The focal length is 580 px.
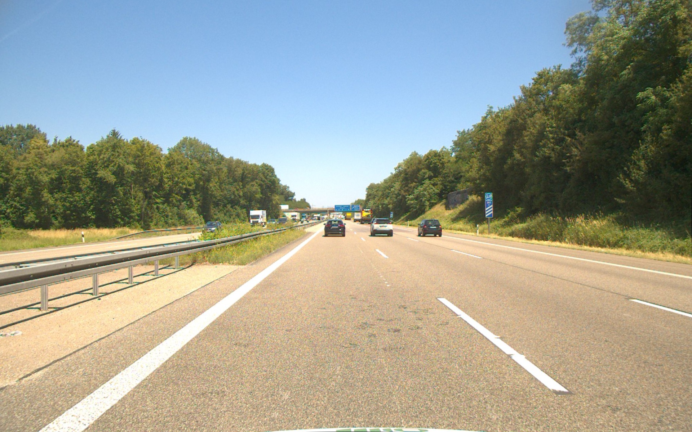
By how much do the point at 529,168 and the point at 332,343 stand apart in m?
51.2

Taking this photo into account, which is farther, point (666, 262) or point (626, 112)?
point (626, 112)

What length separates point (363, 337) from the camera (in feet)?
24.7

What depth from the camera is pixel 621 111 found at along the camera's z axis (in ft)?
125

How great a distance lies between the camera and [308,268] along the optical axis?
58.4 ft

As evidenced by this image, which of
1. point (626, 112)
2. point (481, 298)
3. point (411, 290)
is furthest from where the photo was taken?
point (626, 112)

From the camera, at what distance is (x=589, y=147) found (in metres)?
40.0

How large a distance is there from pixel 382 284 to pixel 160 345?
719 centimetres

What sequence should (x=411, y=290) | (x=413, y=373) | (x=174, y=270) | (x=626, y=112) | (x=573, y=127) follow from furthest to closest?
(x=573, y=127) > (x=626, y=112) > (x=174, y=270) > (x=411, y=290) > (x=413, y=373)

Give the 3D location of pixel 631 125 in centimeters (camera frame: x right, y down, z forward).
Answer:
(1749, -519, 3640)

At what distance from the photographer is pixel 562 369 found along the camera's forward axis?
595cm

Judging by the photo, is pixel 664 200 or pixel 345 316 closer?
pixel 345 316

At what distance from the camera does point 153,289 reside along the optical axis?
12349 millimetres

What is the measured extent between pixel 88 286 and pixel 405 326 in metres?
8.30

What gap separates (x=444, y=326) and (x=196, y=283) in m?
7.16

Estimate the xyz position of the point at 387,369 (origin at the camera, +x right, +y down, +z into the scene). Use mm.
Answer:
(357, 1502, 5835)

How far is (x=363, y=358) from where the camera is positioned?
637cm

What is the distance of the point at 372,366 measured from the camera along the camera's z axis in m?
6.00

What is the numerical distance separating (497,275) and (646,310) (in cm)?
614

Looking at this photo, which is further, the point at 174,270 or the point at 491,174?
the point at 491,174

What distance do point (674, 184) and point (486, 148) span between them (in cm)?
4706

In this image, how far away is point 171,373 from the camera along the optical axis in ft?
18.7

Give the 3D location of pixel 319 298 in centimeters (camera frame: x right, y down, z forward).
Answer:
(-61, 156, 1110)
